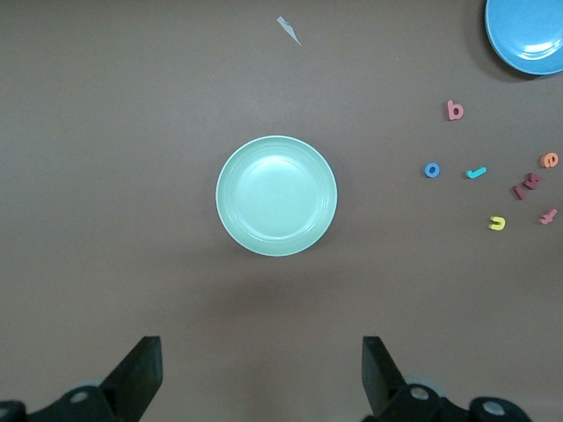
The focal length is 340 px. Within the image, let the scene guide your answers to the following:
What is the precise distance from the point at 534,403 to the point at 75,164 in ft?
3.139

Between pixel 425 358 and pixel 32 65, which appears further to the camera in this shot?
pixel 425 358

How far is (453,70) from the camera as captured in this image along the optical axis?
564 mm

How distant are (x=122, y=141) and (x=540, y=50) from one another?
70.8 centimetres

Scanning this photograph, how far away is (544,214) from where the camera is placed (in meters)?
0.609

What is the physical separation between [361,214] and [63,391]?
0.626 meters

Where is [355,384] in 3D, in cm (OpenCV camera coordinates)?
(13.6, 32.2, 64.2)

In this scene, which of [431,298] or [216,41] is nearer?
[216,41]

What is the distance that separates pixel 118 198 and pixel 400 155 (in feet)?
1.585

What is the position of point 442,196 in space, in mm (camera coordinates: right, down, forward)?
(277, -32, 596)

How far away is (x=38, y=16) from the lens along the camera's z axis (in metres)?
0.521

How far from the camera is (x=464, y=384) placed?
25.70 inches

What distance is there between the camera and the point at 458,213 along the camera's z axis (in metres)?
0.602

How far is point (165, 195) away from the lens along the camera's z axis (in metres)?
0.572

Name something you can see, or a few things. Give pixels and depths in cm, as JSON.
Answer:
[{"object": "green plate", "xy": [277, 196], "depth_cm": 57.7}]

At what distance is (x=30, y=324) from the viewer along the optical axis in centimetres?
59.4

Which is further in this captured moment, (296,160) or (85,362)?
(85,362)

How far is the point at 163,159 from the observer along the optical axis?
56.3 centimetres
